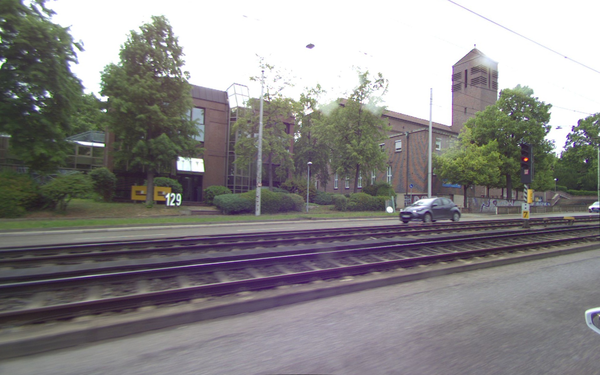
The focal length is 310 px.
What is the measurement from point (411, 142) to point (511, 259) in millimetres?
34605

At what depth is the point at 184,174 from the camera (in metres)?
29.9

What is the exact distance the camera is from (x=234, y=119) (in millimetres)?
25751

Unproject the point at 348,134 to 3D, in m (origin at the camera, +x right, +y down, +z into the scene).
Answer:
(4.94, -5.66, 32.96)

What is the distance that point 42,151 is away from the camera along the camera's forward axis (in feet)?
56.9

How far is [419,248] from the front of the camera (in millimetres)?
8627

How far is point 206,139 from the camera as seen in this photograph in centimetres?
3004

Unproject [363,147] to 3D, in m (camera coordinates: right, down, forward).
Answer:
(6.01, -3.95, 30.05)

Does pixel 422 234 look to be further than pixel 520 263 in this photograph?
Yes

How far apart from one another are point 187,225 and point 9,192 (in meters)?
10.1

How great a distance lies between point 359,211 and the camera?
23.5 m

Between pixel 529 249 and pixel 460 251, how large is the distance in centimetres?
155

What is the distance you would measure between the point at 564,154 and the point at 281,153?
246 feet

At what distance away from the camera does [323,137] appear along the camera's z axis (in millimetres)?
37521

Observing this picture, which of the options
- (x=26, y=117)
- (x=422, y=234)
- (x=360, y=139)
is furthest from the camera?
(x=360, y=139)

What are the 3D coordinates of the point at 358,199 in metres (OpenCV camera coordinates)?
(5.19, 0.89, 28.52)

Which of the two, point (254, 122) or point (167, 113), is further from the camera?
point (254, 122)

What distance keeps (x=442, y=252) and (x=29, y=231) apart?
1600cm

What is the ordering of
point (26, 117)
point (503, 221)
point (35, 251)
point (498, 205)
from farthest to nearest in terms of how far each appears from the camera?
1. point (498, 205)
2. point (26, 117)
3. point (503, 221)
4. point (35, 251)

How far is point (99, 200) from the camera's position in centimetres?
2370

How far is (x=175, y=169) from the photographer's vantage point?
28209mm

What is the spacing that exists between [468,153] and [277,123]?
2174cm
